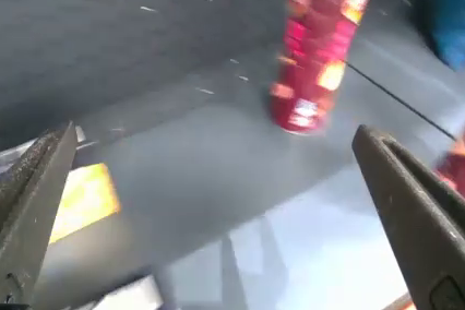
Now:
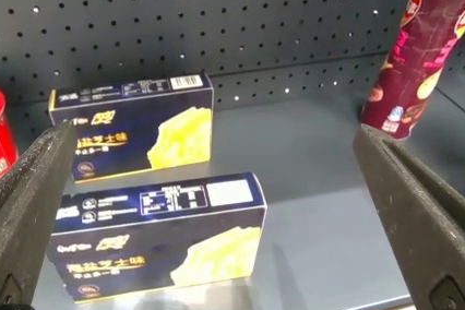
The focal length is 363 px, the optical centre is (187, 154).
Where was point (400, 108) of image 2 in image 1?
[310, 103]
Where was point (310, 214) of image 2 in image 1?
[239, 252]
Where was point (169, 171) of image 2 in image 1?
[70, 240]
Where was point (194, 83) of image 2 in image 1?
hidden
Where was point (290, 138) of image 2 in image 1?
[202, 157]
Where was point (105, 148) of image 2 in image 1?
out of view
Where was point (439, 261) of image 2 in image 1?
on the gripper
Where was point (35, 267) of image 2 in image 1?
on the gripper
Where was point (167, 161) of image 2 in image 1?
[63, 229]
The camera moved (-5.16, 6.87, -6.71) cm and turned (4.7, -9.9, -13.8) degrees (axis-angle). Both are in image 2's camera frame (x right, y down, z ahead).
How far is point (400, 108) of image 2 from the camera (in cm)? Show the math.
Match in image 1: (310, 103)
Lens distortion: small
With the camera's turn undone = (310, 103) rotated by (-4.7, 9.9, 13.8) degrees = (390, 171)
Parallax in y = 171 − 108 = 63 px
Pixels from centre = 171 − 154 = 17 px
Depth = (focal length × move down − pixels from centre × move ahead) / parallax = (363 × 6.87 − 17 × (-6.71)) / 63 = (2493.81 − (-114.07)) / 63 = 2607.88 / 63 = 41.4 cm
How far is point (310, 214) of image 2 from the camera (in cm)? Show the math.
Match in image 1: (239, 252)
Lens distortion: small
With the camera's turn undone = (239, 252) rotated by (-4.7, 9.9, 13.8) degrees = (276, 307)
Parallax in y = 307 − 214 = 93 px
Pixels from centre = 307 − 154 = 153 px
Depth = (focal length × move down − pixels from centre × move ahead) / parallax = (363 × 6.87 − 153 × (-6.71)) / 93 = (2493.81 − (-1026.63)) / 93 = 3520.44 / 93 = 37.9 cm
